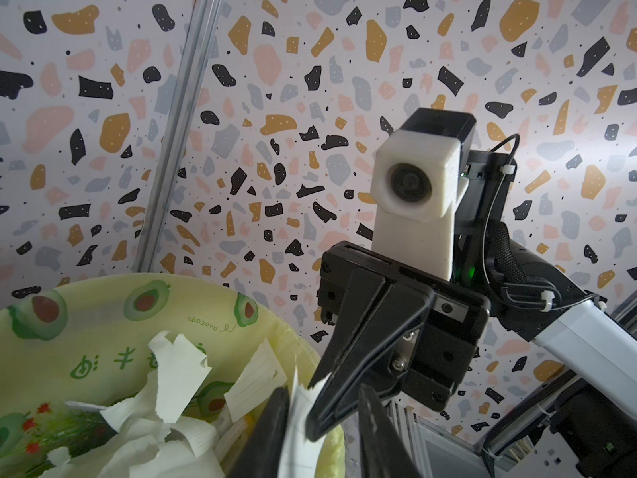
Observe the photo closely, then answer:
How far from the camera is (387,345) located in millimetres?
121

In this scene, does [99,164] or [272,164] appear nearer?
[99,164]

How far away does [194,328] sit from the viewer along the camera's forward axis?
0.303 metres

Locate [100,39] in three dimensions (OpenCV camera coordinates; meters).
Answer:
(-0.289, -0.247, 0.374)

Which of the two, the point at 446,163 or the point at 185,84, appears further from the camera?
the point at 185,84

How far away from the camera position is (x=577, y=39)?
45.5 cm

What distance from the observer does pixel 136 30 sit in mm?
414

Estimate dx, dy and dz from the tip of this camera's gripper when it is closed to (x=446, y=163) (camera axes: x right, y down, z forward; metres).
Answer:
(0.045, -0.080, 0.006)

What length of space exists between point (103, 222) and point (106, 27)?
301 mm

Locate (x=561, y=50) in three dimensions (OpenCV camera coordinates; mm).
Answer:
(422, -305, 463)

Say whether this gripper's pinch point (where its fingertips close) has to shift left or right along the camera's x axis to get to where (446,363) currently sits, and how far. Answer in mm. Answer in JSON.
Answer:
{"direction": "right", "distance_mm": 70}

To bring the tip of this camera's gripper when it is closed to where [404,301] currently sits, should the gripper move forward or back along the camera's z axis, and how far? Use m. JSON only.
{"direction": "forward", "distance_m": 0.037}

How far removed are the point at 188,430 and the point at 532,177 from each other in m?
0.669

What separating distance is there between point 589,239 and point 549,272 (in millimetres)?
482

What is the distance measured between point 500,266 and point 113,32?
0.542 m

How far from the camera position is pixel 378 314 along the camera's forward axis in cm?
12.6

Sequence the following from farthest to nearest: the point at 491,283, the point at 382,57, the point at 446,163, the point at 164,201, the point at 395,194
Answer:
the point at 164,201, the point at 382,57, the point at 491,283, the point at 395,194, the point at 446,163

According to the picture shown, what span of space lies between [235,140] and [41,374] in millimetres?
459

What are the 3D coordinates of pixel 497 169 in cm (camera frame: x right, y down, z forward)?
(13.0, -4.6, 19.1)

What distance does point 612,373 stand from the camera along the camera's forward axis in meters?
0.256

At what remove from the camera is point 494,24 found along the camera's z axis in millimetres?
465

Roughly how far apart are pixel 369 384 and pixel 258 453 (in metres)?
0.082

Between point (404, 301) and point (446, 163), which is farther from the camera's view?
point (404, 301)

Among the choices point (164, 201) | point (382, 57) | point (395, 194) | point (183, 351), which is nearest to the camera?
point (395, 194)

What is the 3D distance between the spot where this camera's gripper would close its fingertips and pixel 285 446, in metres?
0.019

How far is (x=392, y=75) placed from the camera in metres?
0.505

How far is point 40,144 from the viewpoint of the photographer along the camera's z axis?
36.4 centimetres
